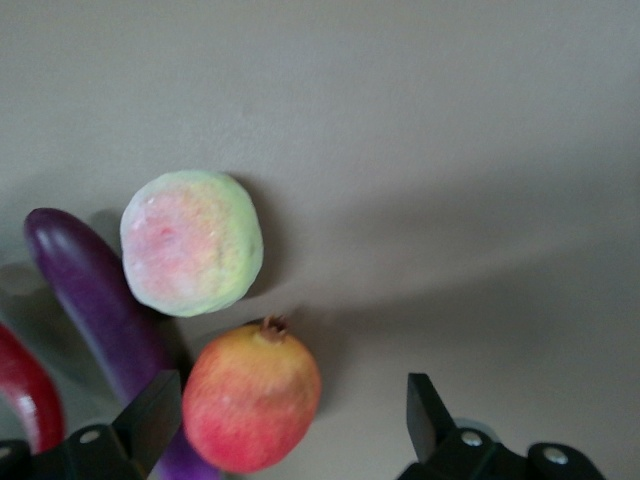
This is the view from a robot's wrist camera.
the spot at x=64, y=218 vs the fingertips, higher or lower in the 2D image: higher
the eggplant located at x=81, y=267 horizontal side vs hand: left
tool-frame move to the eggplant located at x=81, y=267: left 118 mm, up 41 mm, forward 49 mm
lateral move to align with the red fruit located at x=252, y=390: left 23 mm
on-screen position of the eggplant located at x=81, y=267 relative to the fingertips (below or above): above
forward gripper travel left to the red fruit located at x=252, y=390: 22 mm
